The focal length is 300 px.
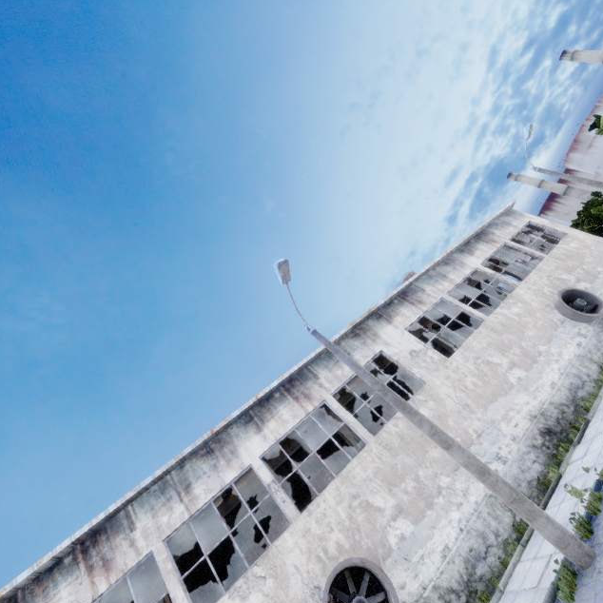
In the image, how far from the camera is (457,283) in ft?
62.5

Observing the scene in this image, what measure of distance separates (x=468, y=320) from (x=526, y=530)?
1019 inches

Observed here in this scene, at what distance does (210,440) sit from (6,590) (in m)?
7.11

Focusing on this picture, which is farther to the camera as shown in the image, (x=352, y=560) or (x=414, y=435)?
(x=414, y=435)

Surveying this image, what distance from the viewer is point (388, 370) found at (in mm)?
26848

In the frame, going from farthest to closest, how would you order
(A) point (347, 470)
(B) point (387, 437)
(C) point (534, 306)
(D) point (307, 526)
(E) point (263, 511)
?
(E) point (263, 511), (C) point (534, 306), (B) point (387, 437), (A) point (347, 470), (D) point (307, 526)

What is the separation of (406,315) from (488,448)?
7.45 m

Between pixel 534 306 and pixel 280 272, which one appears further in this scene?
pixel 534 306

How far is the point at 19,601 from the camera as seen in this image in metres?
9.62

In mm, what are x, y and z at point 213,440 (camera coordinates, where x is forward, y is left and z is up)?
(12901, 3741, -5941)

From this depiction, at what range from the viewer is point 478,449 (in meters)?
12.1

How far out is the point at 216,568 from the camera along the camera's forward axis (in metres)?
22.7

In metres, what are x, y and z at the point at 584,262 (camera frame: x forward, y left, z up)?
(19.84, -18.43, 2.48)

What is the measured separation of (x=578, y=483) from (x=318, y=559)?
846 centimetres

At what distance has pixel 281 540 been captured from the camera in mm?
10383

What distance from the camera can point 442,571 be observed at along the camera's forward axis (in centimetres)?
963

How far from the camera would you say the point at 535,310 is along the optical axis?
17.2 metres

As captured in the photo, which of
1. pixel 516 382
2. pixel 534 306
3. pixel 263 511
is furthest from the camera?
pixel 263 511

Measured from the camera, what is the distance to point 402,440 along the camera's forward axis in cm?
1252

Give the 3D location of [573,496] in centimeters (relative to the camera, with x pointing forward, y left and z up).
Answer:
(897, -803, -579)

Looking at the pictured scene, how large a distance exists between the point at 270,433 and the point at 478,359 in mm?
10716

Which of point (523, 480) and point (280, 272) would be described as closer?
point (280, 272)

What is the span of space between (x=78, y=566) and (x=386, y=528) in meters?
10.5
